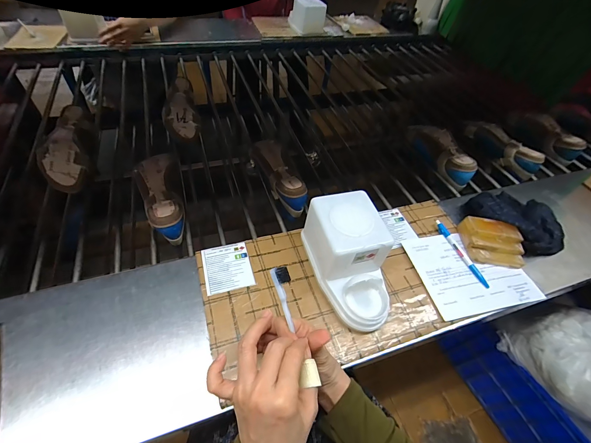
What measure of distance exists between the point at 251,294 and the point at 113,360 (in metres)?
0.20

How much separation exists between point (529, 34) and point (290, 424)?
1.47 metres

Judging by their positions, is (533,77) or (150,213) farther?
(533,77)

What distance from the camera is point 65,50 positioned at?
3.091ft

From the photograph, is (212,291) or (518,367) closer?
(212,291)

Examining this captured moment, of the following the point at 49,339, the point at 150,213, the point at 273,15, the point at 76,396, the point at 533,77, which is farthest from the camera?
the point at 273,15

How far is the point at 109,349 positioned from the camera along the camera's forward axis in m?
0.37

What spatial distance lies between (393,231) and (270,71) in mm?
959

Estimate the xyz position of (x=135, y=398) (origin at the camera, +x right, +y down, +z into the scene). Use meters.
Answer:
(-0.201, 0.221, 0.345)

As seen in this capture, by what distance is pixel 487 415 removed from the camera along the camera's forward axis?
110.7 centimetres

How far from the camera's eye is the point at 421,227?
1.890ft

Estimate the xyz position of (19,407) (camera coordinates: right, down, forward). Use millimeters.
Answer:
(-332, 223, 324)

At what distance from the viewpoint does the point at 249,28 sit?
1197mm

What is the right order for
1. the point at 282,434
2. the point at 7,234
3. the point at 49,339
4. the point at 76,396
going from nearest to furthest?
the point at 282,434 → the point at 76,396 → the point at 49,339 → the point at 7,234

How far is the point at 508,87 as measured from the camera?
118.2 centimetres

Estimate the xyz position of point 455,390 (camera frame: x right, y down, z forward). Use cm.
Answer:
(61.7, 65.6, 114.9)

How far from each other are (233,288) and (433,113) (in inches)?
35.15

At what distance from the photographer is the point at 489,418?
3.623 ft

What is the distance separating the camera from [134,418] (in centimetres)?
33.3

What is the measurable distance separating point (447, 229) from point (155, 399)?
0.56 meters

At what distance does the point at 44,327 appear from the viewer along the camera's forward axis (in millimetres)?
382

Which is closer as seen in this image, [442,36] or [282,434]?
[282,434]

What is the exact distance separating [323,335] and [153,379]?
0.24 meters
